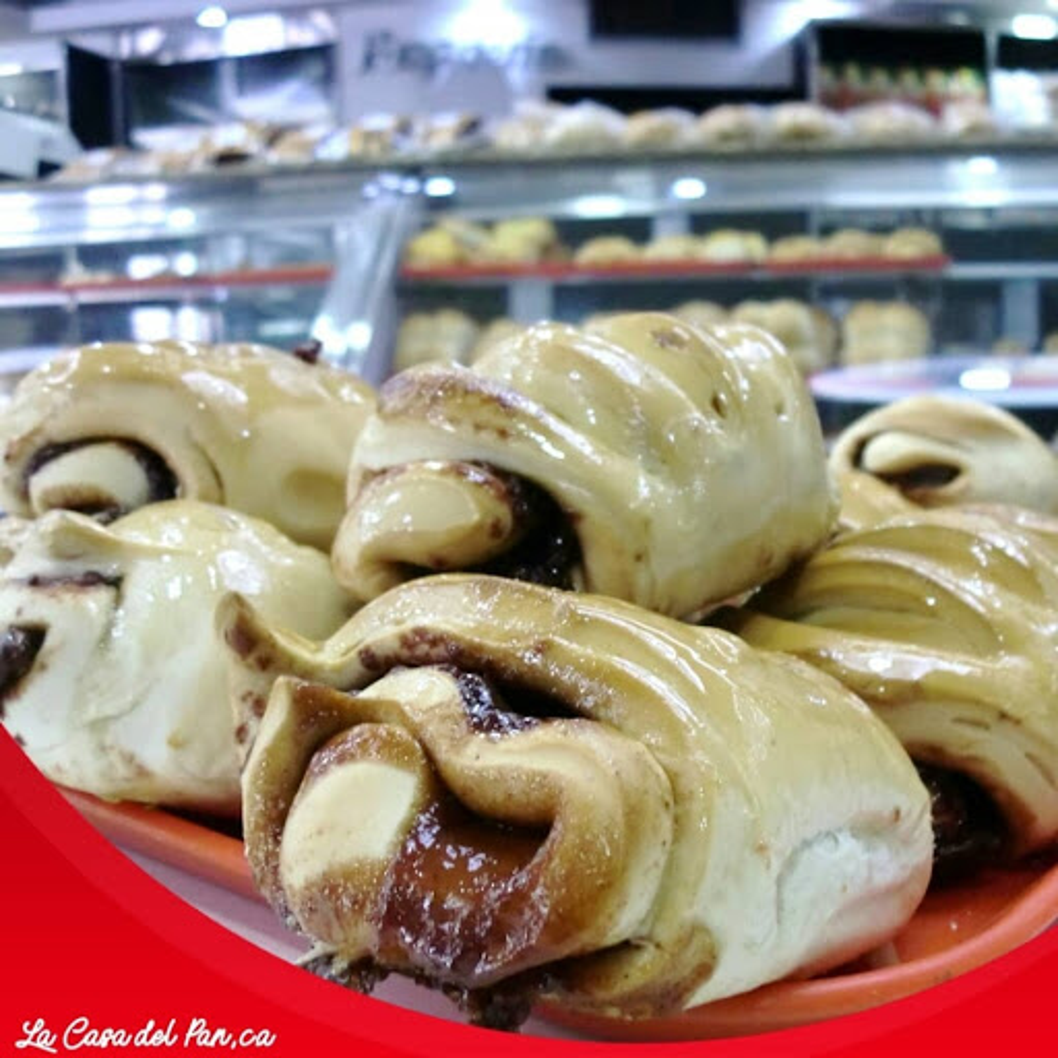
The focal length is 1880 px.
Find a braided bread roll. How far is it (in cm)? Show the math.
Position in the image: (565, 798)
Endpoints: (249, 755), (924, 854)
Size in pixels = √((924 − 249)² + (854 − 755)²) = 682 px
Real size ≈ 11.0 cm
Depth = focal length × real size ÷ size in pixels = 1880 × 11.0 ÷ 682 = 30.3 cm
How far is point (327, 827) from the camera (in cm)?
30.2
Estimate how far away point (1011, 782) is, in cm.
36.8
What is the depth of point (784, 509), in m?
0.392
